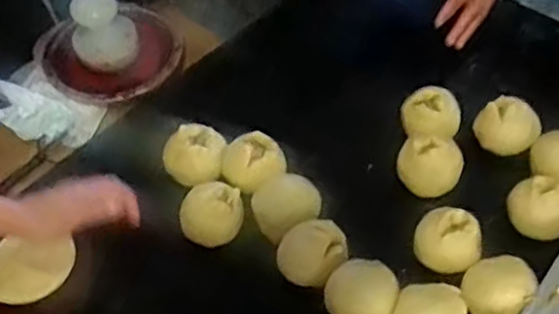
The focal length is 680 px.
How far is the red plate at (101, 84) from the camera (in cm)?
93.1
